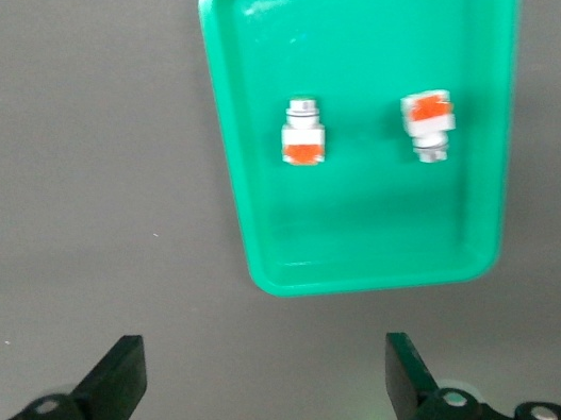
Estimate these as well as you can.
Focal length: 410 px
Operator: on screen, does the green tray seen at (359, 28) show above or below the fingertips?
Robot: The green tray seen at (359, 28) appears above the fingertips in the frame.
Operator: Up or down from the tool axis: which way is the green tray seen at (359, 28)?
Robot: In the end effector's frame, pointing straight at the green tray seen at (359, 28) requires the gripper to move up.
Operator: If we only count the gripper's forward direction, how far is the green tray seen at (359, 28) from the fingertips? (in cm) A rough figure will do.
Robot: The green tray seen at (359, 28) is 23 centimetres ahead.
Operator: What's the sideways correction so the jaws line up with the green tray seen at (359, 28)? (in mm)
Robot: Just about 70 millimetres right.
